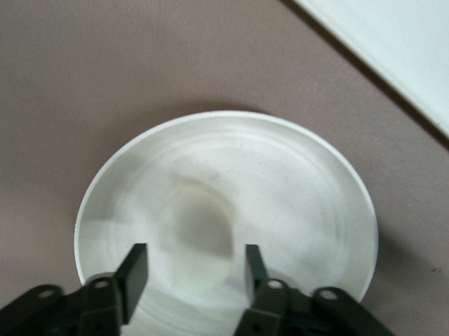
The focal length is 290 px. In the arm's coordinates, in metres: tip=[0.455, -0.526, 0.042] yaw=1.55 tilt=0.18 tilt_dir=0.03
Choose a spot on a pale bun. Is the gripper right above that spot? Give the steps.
Pale bun: at (197, 229)
Where the gripper would land: (197, 236)
Offset right in the picture ≈ 0.000 m
Offset up in the picture ≈ 0.006 m
Picture right, in the arm's axes = (cos(yaw), sin(yaw)) = (cos(1.55), sin(1.55)) = (0.021, 1.000)
Picture up, in the arm's axes = (-sin(yaw), cos(yaw)) = (-1.000, 0.021)
Move = offset right × picture right + offset up × picture up = 0.000 × (0.021, 1.000) + 0.006 × (-1.000, 0.021) = (-0.006, 0.000) m
New position = tip + move = (0.455, -0.526) + (-0.006, 0.000) = (0.449, -0.526) m
Distance to move = √((-0.006)² + 0.000²) = 0.006 m
Lined up (within 0.02 m)? 0.006 < 0.02, so yes
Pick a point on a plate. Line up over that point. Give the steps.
Plate: at (308, 180)
Where the gripper would land: (197, 236)
Offset right in the picture ≈ 0.071 m
Offset up in the picture ≈ 0.042 m
Picture right, in the arm's axes = (cos(yaw), sin(yaw)) = (cos(1.55), sin(1.55)) = (0.021, 1.000)
Picture up, in the arm's axes = (-sin(yaw), cos(yaw)) = (-1.000, 0.021)
Move = offset right × picture right + offset up × picture up = 0.071 × (0.021, 1.000) + 0.042 × (-1.000, 0.021) = (-0.041, 0.072) m
New position = tip + move = (0.455, -0.526) + (-0.041, 0.072) = (0.414, -0.454) m
Distance to move = √((-0.041)² + 0.072²) = 0.083 m
Lined up to begin with (within 0.02 m)? 0.083 ≥ 0.02, so no
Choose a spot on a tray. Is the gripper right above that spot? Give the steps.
Tray: at (389, 38)
Where the gripper would land: (197, 236)
Offset right in the picture ≈ 0.115 m
Offset up in the picture ≈ 0.126 m
Picture right, in the arm's axes = (cos(yaw), sin(yaw)) = (cos(1.55), sin(1.55)) = (0.021, 1.000)
Picture up, in the arm's axes = (-sin(yaw), cos(yaw)) = (-1.000, 0.021)
Move = offset right × picture right + offset up × picture up = 0.115 × (0.021, 1.000) + 0.126 × (-1.000, 0.021) = (-0.124, 0.118) m
New position = tip + move = (0.455, -0.526) + (-0.124, 0.118) = (0.331, -0.408) m
Distance to move = √((-0.124)² + 0.118²) = 0.171 m
Lined up (within 0.02 m)? 0.171 ≥ 0.02, so no
